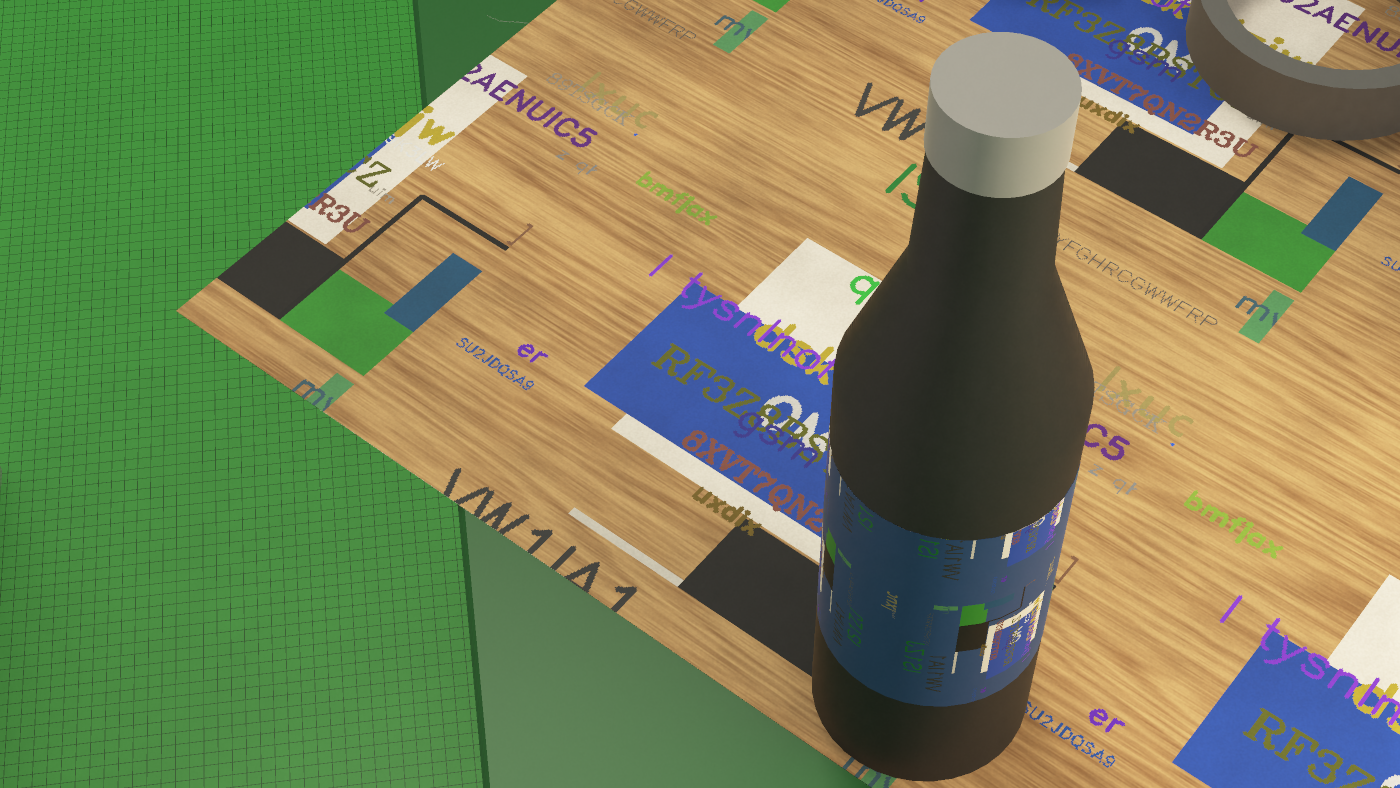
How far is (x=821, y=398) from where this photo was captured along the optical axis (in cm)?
69.3

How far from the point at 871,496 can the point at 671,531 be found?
0.15 meters

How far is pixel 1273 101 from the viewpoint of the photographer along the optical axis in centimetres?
75.6

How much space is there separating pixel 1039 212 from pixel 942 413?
2.21 inches

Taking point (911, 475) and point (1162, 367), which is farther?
point (1162, 367)

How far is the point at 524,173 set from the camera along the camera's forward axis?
0.75 m

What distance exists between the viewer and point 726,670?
2.078 ft

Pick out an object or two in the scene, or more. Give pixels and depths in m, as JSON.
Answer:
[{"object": "bottle", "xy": [956, 432], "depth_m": 0.497}]

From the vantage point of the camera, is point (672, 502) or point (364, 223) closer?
point (672, 502)

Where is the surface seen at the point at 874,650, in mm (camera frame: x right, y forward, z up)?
(44, 569, -64)

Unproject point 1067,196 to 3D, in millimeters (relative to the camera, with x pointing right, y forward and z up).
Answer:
(121, 745, 65)

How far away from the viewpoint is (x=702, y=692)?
2.065ft

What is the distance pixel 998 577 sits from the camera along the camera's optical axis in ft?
1.76

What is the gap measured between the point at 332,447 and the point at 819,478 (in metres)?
0.80

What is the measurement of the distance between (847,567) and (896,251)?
19.9 cm

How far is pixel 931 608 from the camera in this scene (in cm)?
54.5

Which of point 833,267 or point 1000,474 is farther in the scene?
point 833,267

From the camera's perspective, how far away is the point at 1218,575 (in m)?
0.65
